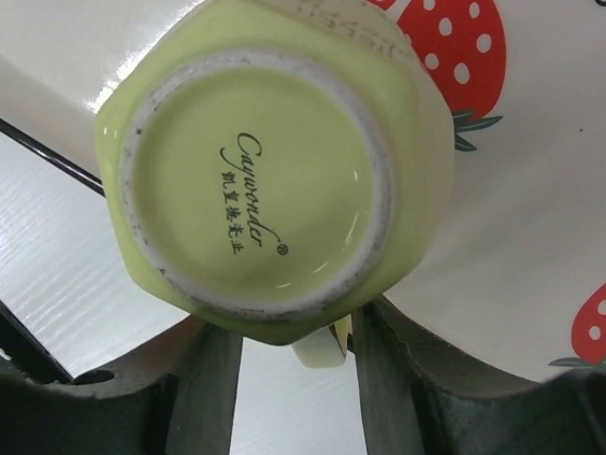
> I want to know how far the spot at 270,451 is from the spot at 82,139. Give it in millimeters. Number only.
176
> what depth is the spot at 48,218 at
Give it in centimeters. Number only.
21.3
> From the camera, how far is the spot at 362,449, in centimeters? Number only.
23.0
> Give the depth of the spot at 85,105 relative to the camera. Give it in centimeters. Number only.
19.3
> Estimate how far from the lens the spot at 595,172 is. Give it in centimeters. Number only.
17.6
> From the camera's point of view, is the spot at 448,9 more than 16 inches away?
no
